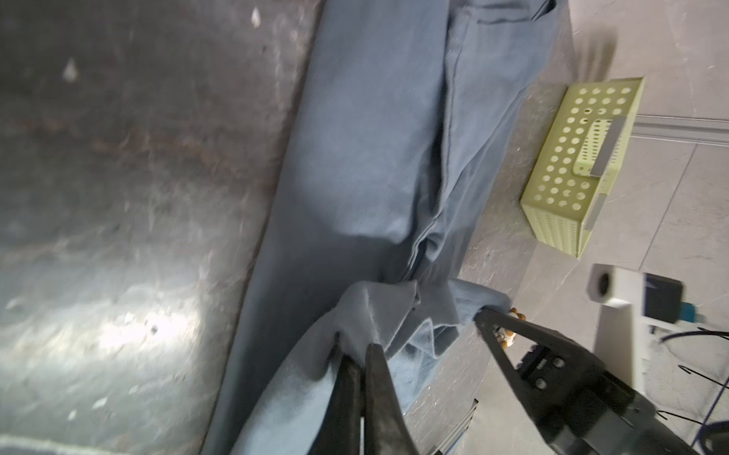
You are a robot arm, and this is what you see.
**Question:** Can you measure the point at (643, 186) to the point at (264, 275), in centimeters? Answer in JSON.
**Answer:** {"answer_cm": 77.6}

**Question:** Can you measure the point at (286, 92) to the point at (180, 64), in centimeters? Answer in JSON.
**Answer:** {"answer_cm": 3.9}

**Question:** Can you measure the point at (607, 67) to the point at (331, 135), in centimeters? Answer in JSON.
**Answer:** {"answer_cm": 56.2}

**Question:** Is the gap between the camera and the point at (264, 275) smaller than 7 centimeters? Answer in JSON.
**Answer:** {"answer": false}

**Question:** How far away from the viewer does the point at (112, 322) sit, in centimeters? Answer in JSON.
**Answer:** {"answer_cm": 9.8}

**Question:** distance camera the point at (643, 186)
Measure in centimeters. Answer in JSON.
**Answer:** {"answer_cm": 55.1}

